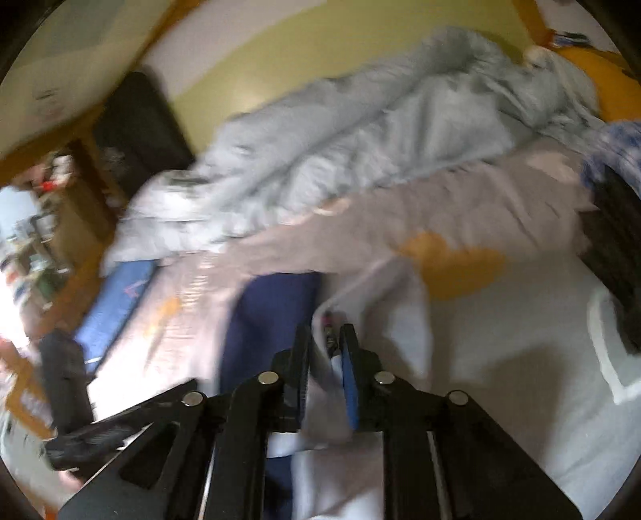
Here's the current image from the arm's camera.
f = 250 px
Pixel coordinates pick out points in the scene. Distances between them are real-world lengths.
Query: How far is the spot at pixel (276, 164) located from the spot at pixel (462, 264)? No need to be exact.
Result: Approx. 41cm
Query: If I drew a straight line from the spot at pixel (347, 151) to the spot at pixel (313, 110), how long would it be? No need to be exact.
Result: Approx. 12cm
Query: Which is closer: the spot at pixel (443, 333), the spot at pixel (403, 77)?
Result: The spot at pixel (443, 333)
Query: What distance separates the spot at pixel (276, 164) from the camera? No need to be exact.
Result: Approx. 48cm
